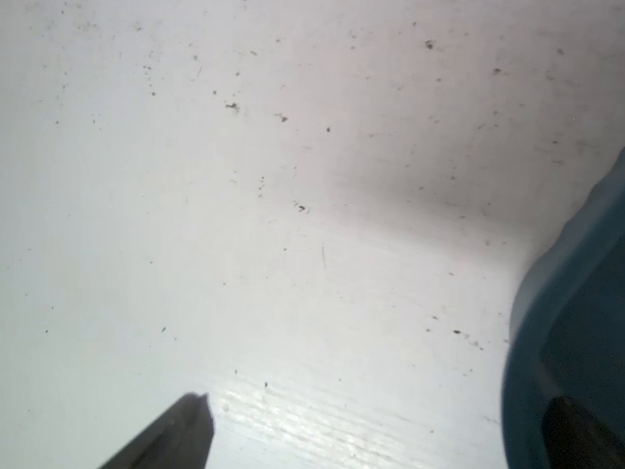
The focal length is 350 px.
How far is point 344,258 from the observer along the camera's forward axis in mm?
155

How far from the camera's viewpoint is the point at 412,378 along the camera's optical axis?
5.83 inches

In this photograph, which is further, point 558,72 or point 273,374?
point 273,374

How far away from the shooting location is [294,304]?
0.165 metres

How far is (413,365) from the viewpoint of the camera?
5.81 inches

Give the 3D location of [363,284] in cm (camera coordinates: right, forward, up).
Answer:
(2.3, 15.3, -2.0)

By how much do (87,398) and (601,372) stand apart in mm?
246

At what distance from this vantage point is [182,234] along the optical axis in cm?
18.4

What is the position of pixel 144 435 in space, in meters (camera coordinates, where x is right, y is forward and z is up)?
(-0.036, 0.087, -0.041)

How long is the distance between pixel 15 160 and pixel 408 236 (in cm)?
21.9

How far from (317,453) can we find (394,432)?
1.49 inches

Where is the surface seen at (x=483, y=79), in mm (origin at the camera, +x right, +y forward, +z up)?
(69, 129, 58)

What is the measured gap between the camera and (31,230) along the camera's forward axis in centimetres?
22.0

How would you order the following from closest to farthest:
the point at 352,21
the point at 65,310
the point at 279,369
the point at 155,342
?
the point at 352,21 < the point at 279,369 < the point at 155,342 < the point at 65,310

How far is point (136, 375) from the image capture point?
0.200m

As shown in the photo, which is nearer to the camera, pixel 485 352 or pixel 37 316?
pixel 485 352

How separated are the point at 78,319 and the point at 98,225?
0.049 meters

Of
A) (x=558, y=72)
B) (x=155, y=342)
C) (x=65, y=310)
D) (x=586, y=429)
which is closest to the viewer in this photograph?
(x=586, y=429)

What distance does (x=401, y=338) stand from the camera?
0.149 metres

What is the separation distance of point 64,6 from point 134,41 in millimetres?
48

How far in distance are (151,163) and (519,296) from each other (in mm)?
179

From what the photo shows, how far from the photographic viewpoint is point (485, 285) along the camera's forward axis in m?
0.135

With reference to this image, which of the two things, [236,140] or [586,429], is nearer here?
[586,429]
